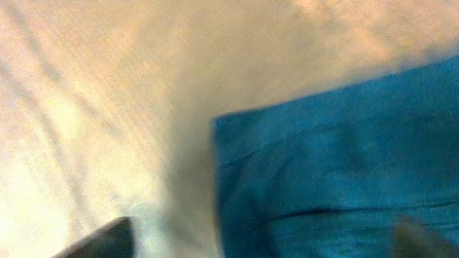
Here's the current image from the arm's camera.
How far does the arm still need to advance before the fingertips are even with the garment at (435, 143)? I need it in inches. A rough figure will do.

4 inches

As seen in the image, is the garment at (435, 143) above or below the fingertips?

above

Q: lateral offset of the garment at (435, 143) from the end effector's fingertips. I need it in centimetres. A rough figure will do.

right by 10 centimetres

